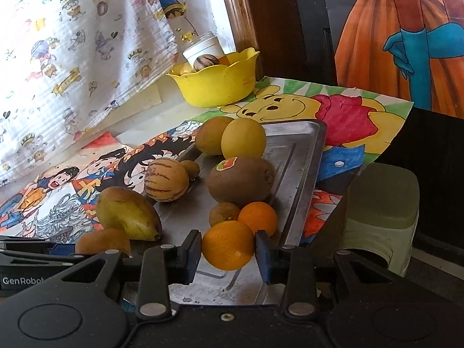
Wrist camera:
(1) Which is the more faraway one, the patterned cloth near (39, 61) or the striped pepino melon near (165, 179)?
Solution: patterned cloth
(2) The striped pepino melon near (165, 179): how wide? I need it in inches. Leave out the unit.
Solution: 2.0
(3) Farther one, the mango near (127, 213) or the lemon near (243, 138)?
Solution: lemon
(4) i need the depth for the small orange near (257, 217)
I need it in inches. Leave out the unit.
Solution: 7.9
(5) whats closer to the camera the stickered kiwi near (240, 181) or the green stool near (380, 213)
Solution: stickered kiwi
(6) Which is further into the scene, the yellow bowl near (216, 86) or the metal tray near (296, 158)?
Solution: yellow bowl
